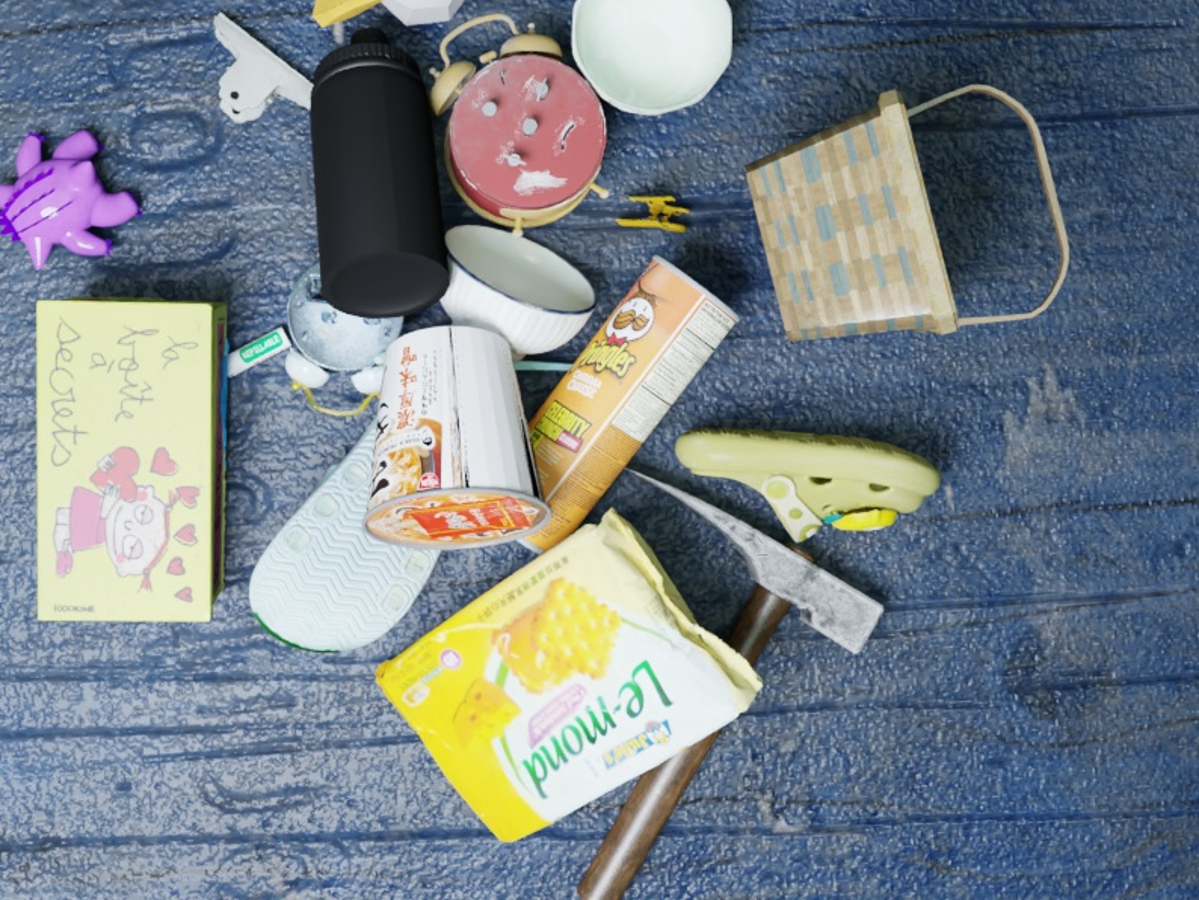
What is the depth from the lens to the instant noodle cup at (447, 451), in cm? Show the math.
Opposite edges: (456, 325), (456, 549)
True span across the view: about 14.9 cm
Span in pixels = 549 - 325 = 224 px
Focal length: about 1390 px
Depth = focal length * true span / span in pixels = 1390 * 14.9 / 224 = 92.5 cm
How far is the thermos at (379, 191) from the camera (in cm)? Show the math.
Opposite edges: (368, 28), (387, 316)
True span across the view: about 20.0 cm
Span in pixels = sqrt((387 - 368)^2 + (316 - 28)^2) = 289 px
Depth = focal length * true span / span in pixels = 1390 * 20.0 / 289 = 96.2 cm
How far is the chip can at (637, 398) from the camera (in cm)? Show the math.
Opposite edges: (711, 292), (522, 540)
True span across the view: about 22.1 cm
Span in pixels = sqrt((711 - 522)^2 + (540 - 292)^2) = 312 px
Depth = focal length * true span / span in pixels = 1390 * 22.1 / 312 = 98.5 cm
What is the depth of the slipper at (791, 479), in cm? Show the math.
Opposite edges: (678, 459), (940, 476)
True span across the view: about 18.9 cm
Span in pixels = sqrt((940 - 678)^2 + (476 - 459)^2) = 263 px
Depth = focal length * true span / span in pixels = 1390 * 18.9 / 263 = 99.9 cm
